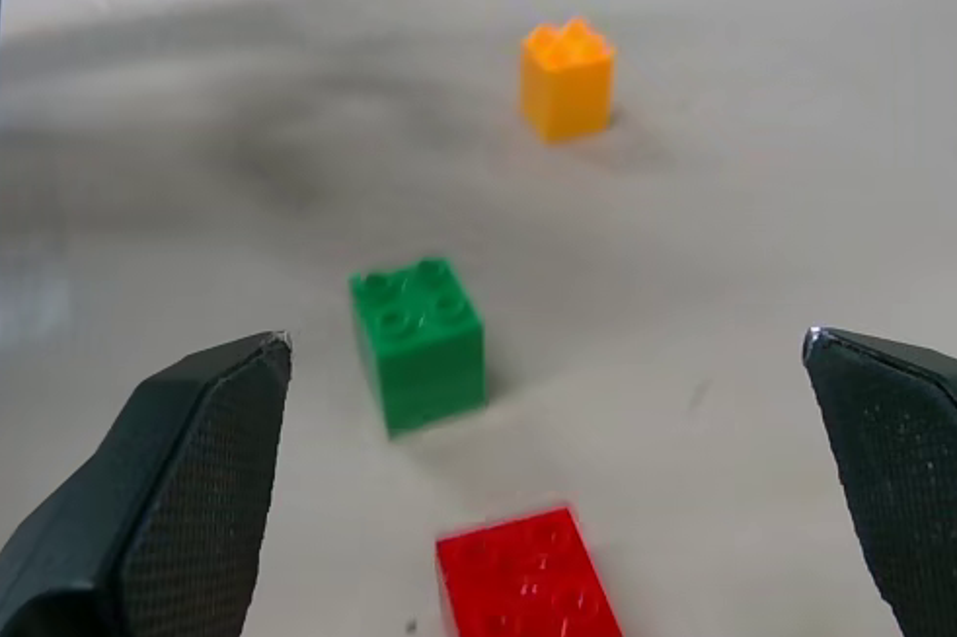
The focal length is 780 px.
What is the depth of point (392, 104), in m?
0.358
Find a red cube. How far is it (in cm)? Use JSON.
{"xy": [525, 614], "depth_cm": 14.2}
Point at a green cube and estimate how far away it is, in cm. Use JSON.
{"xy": [421, 341], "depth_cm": 19.7}
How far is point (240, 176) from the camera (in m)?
0.318
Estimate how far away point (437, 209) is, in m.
0.298
